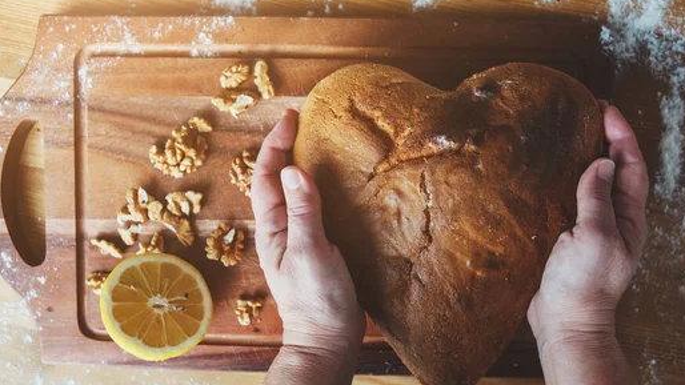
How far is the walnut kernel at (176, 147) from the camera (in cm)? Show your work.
Opposite edges: (153, 167), (211, 125)
Physical size ≈ 4.6 cm
Size in the image = sqrt((211 - 153)^2 + (167 - 125)^2) = 72 px
Focal length ≈ 870 px
Distance = focal length * physical size / size in the image = 870 * 4.6 / 72 = 55.6 cm
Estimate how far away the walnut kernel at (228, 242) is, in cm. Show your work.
Opposite edges: (227, 222), (227, 267)
Physical size ≈ 2.9 cm
Size in the image = 267 - 222 = 45 px
Distance = focal length * physical size / size in the image = 870 * 2.9 / 45 = 56.1 cm
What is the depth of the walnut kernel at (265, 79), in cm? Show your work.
Opposite edges: (257, 60), (267, 99)
Physical size ≈ 2.6 cm
Size in the image = sqrt((267 - 257)^2 + (99 - 60)^2) = 40 px
Distance = focal length * physical size / size in the image = 870 * 2.6 / 40 = 56.5 cm
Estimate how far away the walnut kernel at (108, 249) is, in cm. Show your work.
Opposite edges: (89, 240), (123, 255)
Physical size ≈ 2.5 cm
Size in the image = sqrt((123 - 89)^2 + (255 - 240)^2) = 37 px
Distance = focal length * physical size / size in the image = 870 * 2.5 / 37 = 58.8 cm
